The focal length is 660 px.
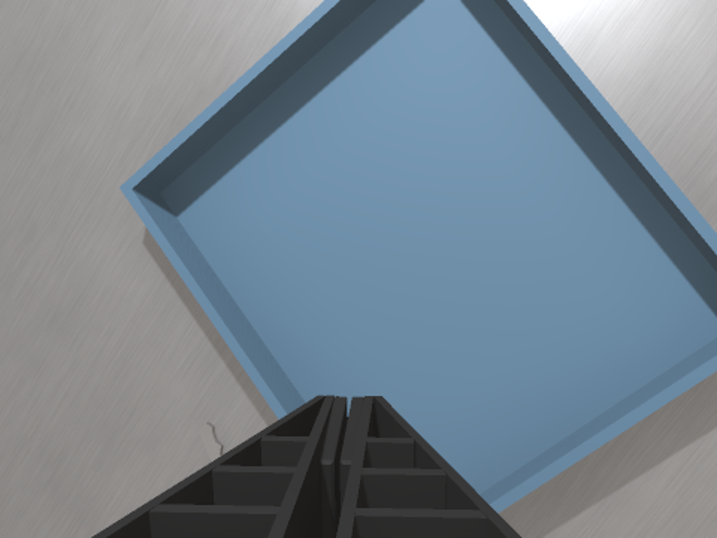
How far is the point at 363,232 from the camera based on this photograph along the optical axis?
0.30m

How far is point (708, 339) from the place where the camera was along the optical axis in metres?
0.26

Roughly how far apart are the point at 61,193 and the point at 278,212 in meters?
0.12

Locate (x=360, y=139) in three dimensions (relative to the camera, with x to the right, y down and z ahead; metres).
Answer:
(0.001, -0.058, 0.298)

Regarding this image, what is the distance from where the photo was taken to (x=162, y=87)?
32.8 cm

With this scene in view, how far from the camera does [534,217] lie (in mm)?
278

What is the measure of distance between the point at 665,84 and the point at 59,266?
0.30 metres

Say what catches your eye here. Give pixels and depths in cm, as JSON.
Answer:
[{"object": "tray", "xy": [447, 238], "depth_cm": 28.8}]

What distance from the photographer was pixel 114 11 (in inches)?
13.17

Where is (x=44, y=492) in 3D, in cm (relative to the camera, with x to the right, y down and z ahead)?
(-16.5, 11.8, 35.3)

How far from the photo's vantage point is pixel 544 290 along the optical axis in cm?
27.7

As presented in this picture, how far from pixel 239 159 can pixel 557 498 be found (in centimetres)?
21.0

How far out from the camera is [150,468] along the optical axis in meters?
0.34

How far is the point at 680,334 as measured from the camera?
26.3 cm

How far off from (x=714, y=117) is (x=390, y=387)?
0.18m
